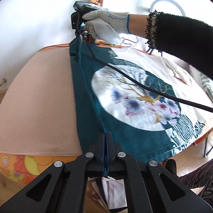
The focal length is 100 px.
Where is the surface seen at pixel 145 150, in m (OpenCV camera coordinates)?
(0.071, 0.079, 0.162)

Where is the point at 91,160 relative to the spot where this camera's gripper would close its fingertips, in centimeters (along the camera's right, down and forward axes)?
(-1.0, 0.5, -5.8)

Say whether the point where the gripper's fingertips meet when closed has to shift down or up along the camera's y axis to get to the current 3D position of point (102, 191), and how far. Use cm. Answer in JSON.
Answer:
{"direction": "down", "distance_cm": 35.1}

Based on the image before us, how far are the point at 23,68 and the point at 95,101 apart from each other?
345mm

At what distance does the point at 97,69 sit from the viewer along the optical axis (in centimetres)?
29.9

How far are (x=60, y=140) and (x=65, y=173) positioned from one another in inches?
4.10

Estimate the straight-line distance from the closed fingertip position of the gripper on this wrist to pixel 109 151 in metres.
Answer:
0.05

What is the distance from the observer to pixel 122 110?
0.21 metres

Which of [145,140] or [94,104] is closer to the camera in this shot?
[145,140]

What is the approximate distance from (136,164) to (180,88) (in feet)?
1.46

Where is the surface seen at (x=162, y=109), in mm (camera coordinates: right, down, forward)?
(148, 6, 237)

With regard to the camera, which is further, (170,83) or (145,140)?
(170,83)

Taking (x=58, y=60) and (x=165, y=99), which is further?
(x=58, y=60)

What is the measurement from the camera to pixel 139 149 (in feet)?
0.53

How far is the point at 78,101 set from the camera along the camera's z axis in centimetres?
20.9

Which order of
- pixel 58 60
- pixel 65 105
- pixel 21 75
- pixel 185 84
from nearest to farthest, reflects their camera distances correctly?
pixel 65 105
pixel 21 75
pixel 58 60
pixel 185 84

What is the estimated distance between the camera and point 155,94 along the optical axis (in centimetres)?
27.1

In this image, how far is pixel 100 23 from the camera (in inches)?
7.77

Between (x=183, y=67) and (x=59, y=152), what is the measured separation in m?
1.21

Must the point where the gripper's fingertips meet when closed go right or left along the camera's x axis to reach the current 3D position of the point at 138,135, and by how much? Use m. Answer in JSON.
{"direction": "right", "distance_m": 0.063}

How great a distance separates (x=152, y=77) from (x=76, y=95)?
0.26 metres

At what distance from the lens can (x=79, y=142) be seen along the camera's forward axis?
0.16m

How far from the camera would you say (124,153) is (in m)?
0.08

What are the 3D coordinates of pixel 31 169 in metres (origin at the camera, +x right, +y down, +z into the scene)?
(-0.125, 0.104, 0.108)

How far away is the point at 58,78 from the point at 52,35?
446mm

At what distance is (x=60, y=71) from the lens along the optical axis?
28.4 centimetres

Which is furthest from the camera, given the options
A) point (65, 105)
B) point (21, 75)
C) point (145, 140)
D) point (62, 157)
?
point (21, 75)
